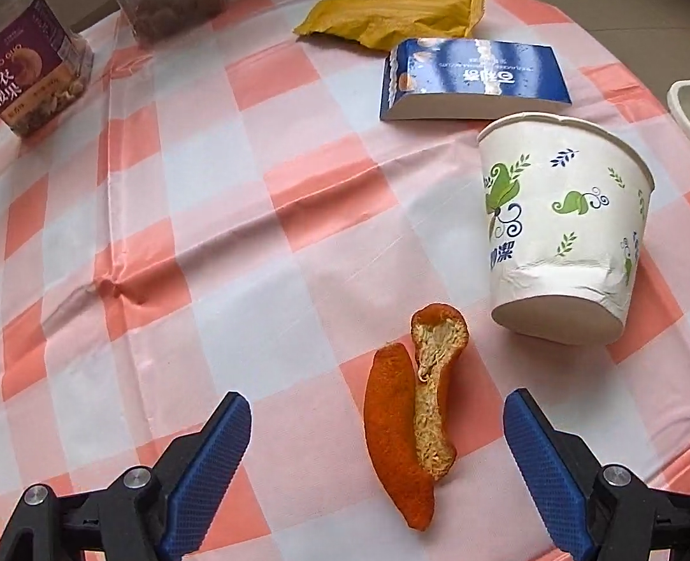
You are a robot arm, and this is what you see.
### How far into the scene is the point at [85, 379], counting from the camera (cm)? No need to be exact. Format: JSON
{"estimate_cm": 17}

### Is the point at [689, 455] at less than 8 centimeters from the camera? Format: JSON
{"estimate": false}

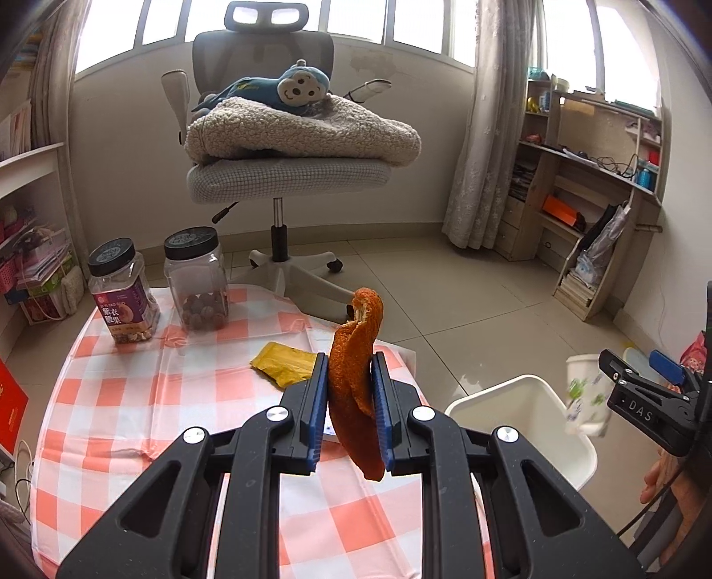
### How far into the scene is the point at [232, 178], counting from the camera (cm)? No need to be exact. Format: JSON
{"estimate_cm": 42}

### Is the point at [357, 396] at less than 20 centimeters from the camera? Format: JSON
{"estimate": true}

